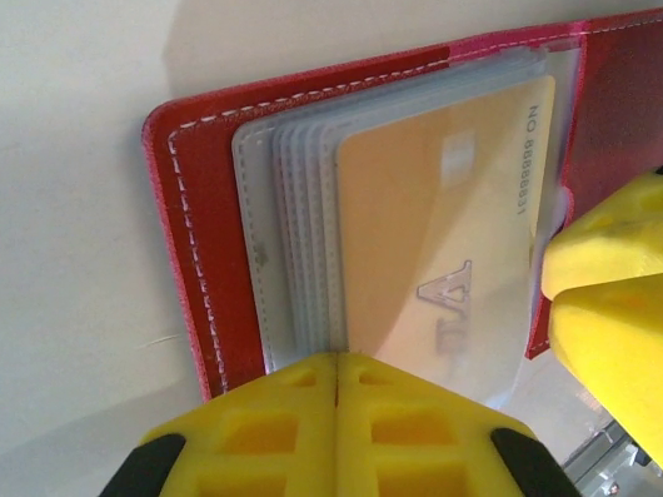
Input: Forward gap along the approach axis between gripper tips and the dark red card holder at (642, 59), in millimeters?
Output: 61mm.
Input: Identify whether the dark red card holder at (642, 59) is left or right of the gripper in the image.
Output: Right.
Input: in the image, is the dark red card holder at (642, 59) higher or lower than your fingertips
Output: Higher.
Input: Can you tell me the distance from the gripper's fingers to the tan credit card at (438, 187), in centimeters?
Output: 4.1cm.
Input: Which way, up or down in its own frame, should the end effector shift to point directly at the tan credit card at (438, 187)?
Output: Up.
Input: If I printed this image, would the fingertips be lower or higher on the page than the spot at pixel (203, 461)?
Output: Higher.
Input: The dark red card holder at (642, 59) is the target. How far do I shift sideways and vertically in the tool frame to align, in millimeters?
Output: Right: 80mm, up: 49mm.
